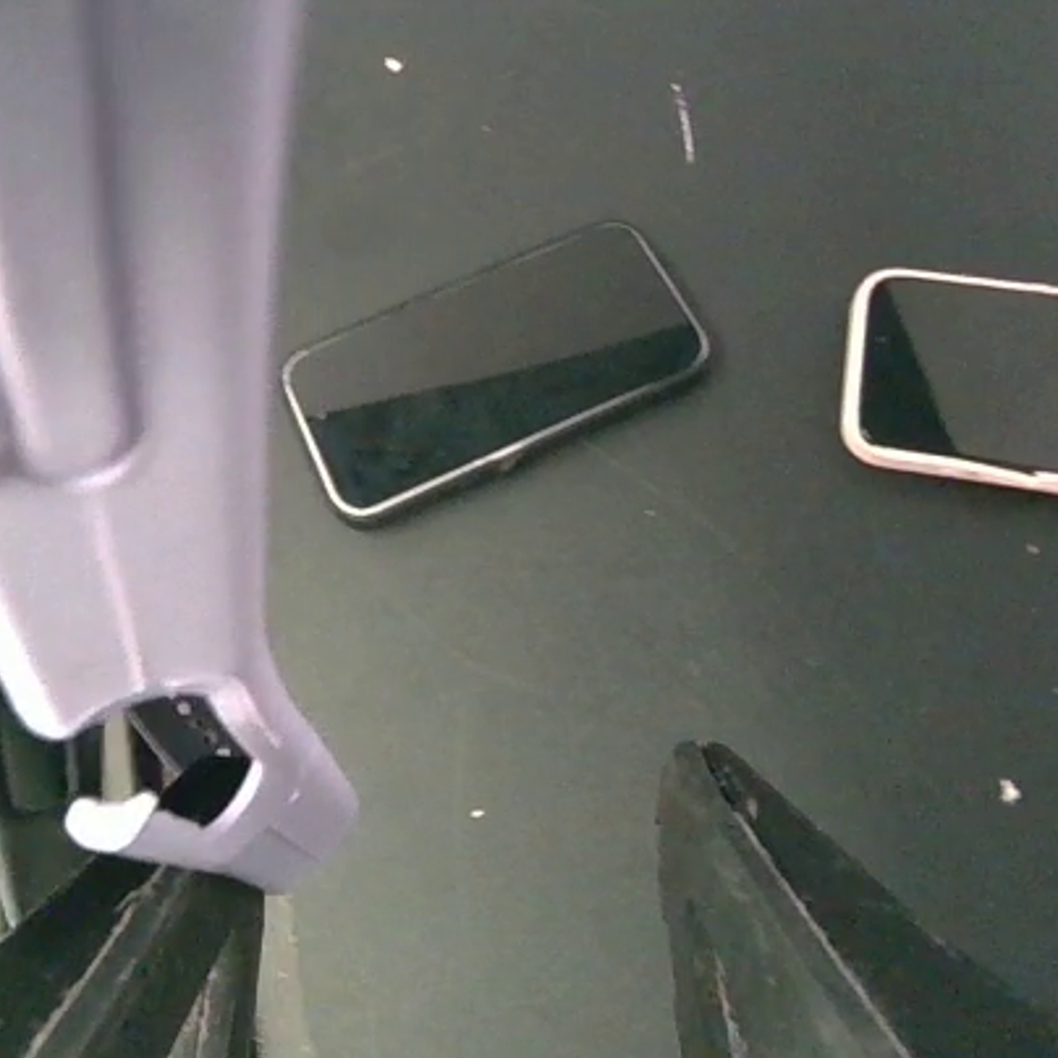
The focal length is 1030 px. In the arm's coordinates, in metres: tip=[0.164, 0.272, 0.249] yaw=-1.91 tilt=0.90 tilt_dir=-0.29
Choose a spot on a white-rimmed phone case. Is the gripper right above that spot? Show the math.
White-rimmed phone case: at (891, 459)
Going straight down, the gripper lands at: (518, 885)
Error right in the image ≈ 0.131 m
Error up in the image ≈ 0.132 m
Image right, in the arm's axes = (cos(yaw), sin(yaw)) = (cos(-1.91), sin(-1.91)) = (-0.333, -0.943)
Image up, in the arm's axes = (-sin(yaw), cos(yaw)) = (0.943, -0.333)
Move = error right × image right + error up × image up = 0.131 × (-0.333, -0.943) + 0.132 × (0.943, -0.333) = (0.081, -0.167) m
Target = tip + move = (0.164, 0.272) + (0.081, -0.167) = (0.245, 0.105) m
Length of the move = √(0.081² + (-0.167)²) = 0.186 m
Lined up (within 0.02 m)? 0.186 ≥ 0.02, so no
